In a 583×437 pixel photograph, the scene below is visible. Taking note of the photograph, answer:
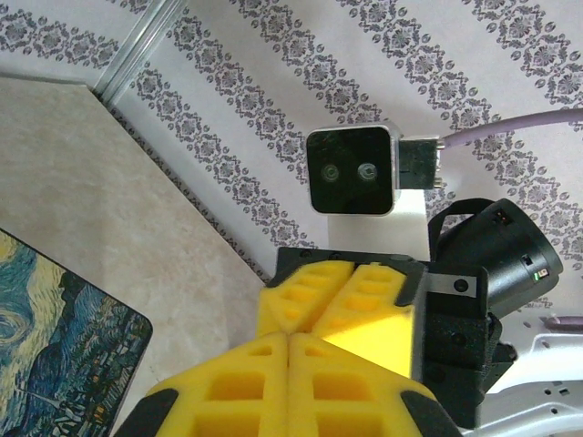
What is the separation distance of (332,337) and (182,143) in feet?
2.378

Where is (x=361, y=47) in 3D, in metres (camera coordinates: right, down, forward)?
(0.133, -0.304, 0.624)

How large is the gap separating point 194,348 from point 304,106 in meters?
0.463

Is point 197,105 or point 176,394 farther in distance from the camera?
point 197,105

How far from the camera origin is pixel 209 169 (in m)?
0.758

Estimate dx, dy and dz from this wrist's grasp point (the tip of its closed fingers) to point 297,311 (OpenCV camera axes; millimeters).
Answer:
(3, -6, 20)

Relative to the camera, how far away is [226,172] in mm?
750

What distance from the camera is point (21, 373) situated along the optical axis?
23.9cm

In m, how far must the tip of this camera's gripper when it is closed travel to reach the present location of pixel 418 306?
0.052

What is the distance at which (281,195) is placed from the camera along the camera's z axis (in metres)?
0.733

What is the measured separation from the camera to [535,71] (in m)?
0.566

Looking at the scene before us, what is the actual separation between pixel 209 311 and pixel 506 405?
1.290 ft

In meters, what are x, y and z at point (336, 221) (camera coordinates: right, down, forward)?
(0.027, 0.000, 0.190)

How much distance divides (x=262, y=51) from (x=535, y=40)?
1.477 ft

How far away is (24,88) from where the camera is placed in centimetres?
56.0

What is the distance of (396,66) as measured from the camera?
2.023 ft

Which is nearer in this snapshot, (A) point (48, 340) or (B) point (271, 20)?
(A) point (48, 340)

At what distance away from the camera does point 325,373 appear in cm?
7.1

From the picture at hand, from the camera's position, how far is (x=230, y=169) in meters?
0.746

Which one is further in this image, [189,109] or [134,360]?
[189,109]

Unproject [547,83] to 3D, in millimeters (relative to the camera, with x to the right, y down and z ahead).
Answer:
(419, -221, 566)

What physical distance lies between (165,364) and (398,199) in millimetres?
367

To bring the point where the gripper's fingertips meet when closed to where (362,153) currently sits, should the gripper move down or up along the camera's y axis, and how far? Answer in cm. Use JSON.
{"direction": "up", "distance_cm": 6.6}

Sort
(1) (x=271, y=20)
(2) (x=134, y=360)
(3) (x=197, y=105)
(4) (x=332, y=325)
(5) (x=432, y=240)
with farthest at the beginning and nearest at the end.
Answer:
(3) (x=197, y=105), (1) (x=271, y=20), (2) (x=134, y=360), (5) (x=432, y=240), (4) (x=332, y=325)

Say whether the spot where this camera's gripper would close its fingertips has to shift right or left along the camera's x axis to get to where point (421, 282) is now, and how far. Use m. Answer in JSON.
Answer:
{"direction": "right", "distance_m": 0.047}

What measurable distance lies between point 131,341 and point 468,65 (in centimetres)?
63.4

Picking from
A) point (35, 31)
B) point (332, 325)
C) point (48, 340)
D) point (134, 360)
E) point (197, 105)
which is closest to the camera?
point (332, 325)
